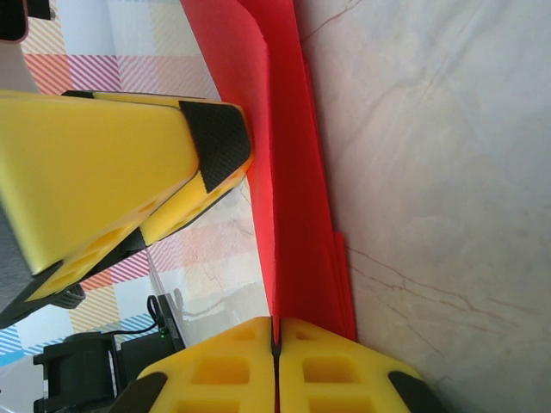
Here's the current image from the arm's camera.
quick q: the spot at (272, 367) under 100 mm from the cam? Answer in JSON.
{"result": true}
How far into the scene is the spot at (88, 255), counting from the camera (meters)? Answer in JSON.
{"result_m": 0.079}
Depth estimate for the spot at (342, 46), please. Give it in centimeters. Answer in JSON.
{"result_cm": 6.7}
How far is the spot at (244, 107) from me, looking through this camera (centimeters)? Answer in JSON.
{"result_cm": 10.2}
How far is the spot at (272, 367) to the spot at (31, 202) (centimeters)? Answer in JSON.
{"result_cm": 5.5}
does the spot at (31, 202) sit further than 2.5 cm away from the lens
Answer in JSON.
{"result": true}
